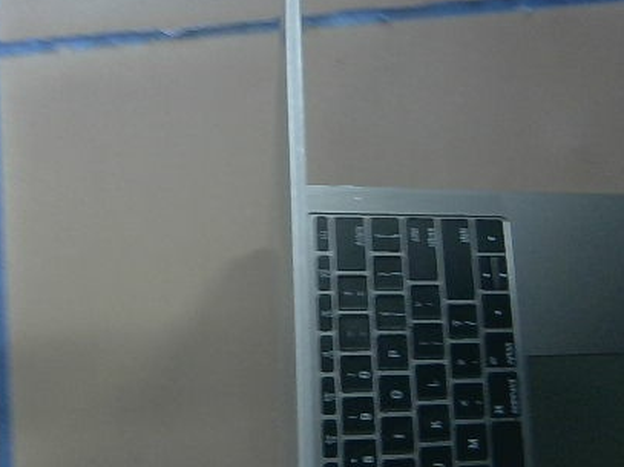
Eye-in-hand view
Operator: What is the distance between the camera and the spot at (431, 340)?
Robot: 350 millimeters or so.
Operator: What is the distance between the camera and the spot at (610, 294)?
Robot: 384 millimeters or so.
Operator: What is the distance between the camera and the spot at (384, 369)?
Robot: 342 millimeters or so.
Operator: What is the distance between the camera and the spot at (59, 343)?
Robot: 370 millimeters or so.
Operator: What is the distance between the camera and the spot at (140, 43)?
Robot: 402 millimeters or so.
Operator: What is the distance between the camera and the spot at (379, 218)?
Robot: 361 millimeters or so.
